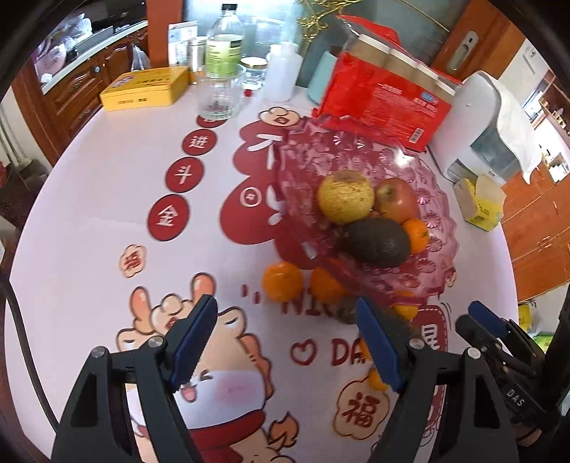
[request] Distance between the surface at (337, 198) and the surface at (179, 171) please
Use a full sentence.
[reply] Between the surface at (337, 198) and the surface at (179, 171), the distance is 20.9 cm.
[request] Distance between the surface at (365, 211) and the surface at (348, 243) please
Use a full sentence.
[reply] Between the surface at (365, 211) and the surface at (348, 243), the distance is 4.3 cm.
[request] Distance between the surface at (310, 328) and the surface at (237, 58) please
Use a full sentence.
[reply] Between the surface at (310, 328) and the surface at (237, 58), the distance is 47.3 cm.
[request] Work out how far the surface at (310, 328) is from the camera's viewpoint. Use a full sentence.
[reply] The estimated depth of the surface at (310, 328) from the camera is 22.2 cm.
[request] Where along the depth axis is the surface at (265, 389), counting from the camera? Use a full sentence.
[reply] The surface at (265, 389) has a depth from the camera of 18.5 cm.
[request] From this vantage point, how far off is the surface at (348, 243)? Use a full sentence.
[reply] From where the picture was taken, the surface at (348, 243) is about 23.8 cm away.
